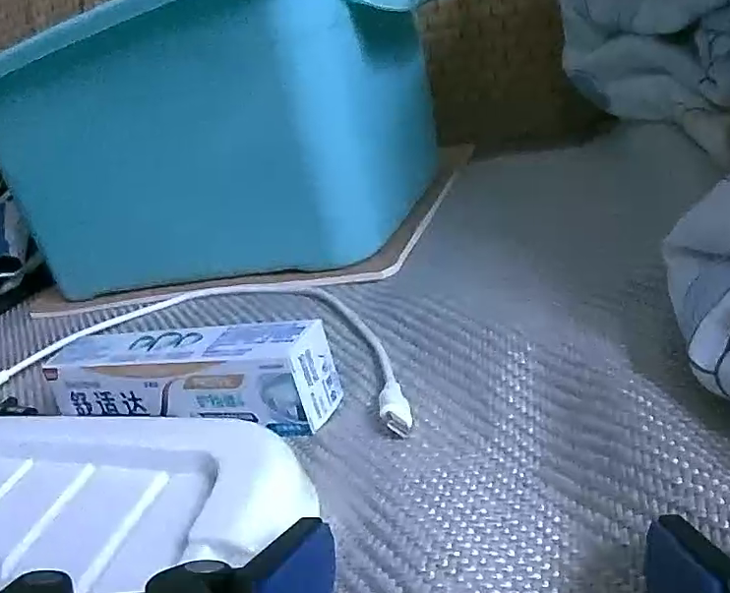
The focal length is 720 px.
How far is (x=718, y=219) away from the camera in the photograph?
214 millimetres

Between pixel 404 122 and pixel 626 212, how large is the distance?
13.5 cm

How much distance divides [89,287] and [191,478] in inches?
9.82

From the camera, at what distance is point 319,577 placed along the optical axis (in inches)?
4.61

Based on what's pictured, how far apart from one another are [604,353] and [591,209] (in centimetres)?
12.8

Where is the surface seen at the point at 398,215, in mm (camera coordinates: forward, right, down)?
(377, 17, -41)

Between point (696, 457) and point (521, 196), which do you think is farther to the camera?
point (521, 196)

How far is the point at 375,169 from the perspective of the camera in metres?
0.352

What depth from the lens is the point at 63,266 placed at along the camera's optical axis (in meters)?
0.415

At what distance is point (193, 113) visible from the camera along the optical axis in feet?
1.074

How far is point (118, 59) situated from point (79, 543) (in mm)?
224

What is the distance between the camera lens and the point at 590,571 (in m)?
0.148

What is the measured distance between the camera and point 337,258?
34.9cm

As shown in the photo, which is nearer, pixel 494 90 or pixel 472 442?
pixel 472 442

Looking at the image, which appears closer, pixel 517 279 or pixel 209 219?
pixel 517 279

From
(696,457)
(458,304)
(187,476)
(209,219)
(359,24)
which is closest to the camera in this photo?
(696,457)

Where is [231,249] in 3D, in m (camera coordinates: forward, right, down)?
(0.366, -0.068, -0.024)

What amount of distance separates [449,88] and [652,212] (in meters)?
0.262

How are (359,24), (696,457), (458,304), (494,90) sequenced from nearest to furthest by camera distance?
(696,457), (458,304), (359,24), (494,90)

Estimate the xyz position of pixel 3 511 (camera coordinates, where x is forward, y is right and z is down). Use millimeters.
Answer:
(215, -122, 67)

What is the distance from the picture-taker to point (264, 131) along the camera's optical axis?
322mm

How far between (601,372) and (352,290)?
14.4 centimetres

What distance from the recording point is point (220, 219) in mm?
358
